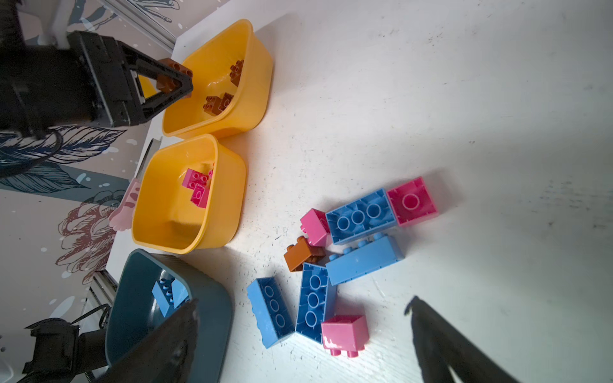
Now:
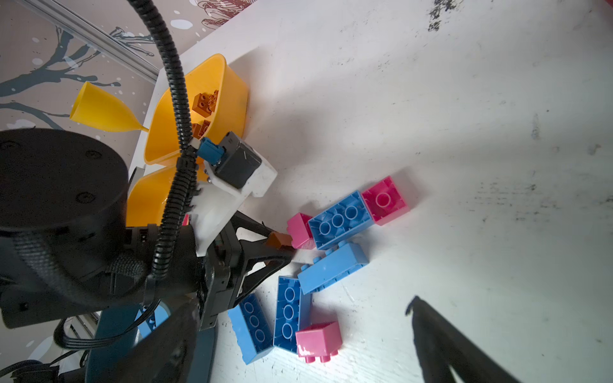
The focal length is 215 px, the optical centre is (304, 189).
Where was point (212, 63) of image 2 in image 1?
[236, 29]
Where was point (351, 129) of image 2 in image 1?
[391, 110]
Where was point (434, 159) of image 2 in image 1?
[491, 150]
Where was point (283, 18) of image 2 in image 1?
out of view
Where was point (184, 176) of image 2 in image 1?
moved
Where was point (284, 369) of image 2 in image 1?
[304, 355]
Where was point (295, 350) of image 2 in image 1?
[319, 340]
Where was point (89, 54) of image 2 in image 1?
[106, 17]
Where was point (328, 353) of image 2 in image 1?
[356, 349]
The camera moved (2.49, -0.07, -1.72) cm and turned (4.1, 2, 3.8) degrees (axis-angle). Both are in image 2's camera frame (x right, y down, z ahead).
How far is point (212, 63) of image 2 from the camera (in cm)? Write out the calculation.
Same point in image 1: (236, 29)
Lens distortion: small, but non-square pixels can throw off triangulation
Estimated depth ≈ 38.2 cm
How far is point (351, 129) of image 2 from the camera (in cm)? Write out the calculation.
Same point in image 1: (391, 110)
Lens distortion: small
With the camera's turn undone = (391, 110) rotated by (-4.1, -2, -3.8) degrees = (376, 123)
Shift in x = 376 - 351 = 25 px
Pixels from centre = 376 - 304 = 72 px
Depth = (focal length × move right - pixels from centre × move ahead) / shift = (215 × 2.49 - 72 × (-1.72)) / 25 = (535.35 - (-123.84)) / 25 = 659.19 / 25 = 26.4 cm
